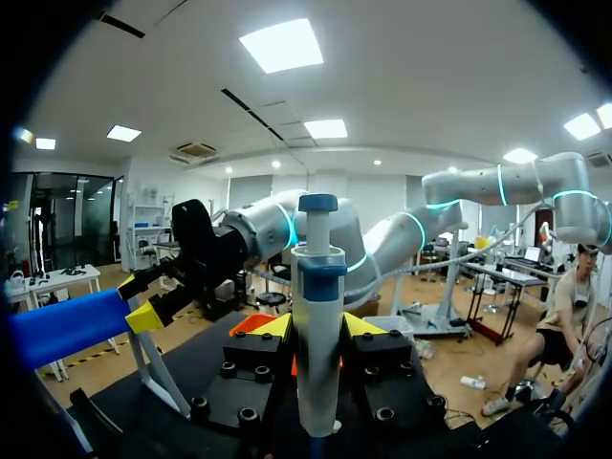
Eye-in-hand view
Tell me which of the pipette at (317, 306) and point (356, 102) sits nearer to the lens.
The pipette at (317, 306)
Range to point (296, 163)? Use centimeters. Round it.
461 centimeters
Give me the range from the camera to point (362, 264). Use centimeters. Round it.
30 centimeters
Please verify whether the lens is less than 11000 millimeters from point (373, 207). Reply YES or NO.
YES
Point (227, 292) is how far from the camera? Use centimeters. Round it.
244 centimeters
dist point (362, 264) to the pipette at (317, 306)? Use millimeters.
218 millimeters
